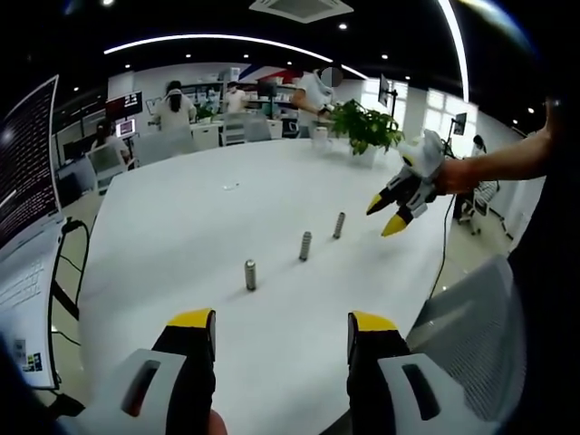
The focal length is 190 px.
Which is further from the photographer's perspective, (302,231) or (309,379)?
(302,231)

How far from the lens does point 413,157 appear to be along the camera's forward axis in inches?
9.62

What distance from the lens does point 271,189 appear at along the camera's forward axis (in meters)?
0.574

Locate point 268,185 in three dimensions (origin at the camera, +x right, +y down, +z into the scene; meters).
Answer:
(-0.053, -0.129, 0.602)

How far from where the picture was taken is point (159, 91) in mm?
3507

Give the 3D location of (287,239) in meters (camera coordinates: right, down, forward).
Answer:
(0.005, 0.028, 0.386)

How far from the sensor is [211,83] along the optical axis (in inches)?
158.31

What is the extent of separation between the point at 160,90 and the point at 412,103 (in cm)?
709.7

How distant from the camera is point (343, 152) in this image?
3.672 ft

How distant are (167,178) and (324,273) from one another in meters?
0.680

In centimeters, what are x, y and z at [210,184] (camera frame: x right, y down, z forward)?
(-24.8, -13.8, 59.3)

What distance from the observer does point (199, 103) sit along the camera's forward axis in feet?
13.594

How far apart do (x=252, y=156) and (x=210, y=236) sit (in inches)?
25.09

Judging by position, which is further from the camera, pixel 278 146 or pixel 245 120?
pixel 245 120

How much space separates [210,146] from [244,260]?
9.408 feet

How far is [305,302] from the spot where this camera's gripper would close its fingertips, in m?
0.163

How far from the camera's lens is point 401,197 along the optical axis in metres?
0.318

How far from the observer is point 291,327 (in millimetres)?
233

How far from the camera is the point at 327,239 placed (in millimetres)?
392

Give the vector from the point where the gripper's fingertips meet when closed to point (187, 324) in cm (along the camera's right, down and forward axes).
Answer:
(-5.5, -0.7, -3.4)

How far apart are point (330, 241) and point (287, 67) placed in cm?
661.1

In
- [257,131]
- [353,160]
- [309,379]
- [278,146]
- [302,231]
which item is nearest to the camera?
[309,379]

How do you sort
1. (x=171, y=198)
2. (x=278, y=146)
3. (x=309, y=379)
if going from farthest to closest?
(x=278, y=146) > (x=171, y=198) > (x=309, y=379)

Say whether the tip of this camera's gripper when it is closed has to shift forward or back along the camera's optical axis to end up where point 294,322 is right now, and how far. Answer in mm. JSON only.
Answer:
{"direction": "forward", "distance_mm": 124}

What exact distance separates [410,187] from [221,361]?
41.2cm

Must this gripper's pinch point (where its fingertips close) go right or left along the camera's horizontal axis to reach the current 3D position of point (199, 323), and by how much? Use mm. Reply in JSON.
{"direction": "left", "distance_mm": 49}

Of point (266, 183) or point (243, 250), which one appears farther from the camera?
point (266, 183)
